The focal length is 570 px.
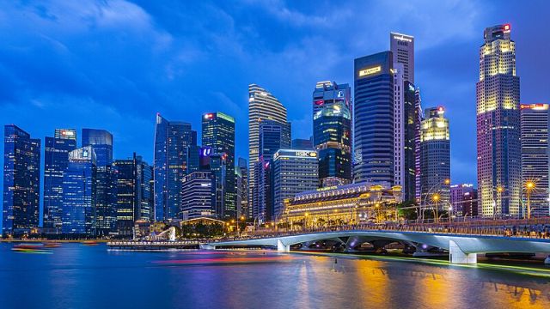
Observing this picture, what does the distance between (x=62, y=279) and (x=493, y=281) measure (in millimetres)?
53819

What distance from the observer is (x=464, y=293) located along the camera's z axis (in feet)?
181

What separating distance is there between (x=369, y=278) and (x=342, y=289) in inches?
493

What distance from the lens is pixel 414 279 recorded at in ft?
226

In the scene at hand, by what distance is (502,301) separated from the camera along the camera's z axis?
1967 inches

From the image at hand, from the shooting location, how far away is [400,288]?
5947 centimetres

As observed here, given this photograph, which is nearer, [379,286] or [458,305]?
[458,305]

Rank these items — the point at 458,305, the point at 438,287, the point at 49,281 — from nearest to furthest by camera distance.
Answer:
the point at 458,305, the point at 438,287, the point at 49,281

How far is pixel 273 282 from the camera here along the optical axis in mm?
67875

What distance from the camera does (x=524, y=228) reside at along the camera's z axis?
261ft

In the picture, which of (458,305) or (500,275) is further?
(500,275)

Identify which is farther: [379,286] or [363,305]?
[379,286]

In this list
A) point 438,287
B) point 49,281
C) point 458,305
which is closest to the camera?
point 458,305

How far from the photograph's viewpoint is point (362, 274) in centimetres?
7738

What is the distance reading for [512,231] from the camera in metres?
76.2

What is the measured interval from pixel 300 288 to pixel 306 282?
5.96 metres

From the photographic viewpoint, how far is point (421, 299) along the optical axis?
52.0 metres

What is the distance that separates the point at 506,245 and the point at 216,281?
39309 millimetres

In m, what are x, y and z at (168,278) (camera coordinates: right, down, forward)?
(-14.12, 16.39, 75.38)

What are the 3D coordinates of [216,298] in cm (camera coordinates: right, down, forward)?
(-568, 1388, 5509)

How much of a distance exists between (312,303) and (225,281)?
22590mm

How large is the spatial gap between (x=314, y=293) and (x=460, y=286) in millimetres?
16234

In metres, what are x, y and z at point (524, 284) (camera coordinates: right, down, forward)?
(27.00, 14.08, 61.78)
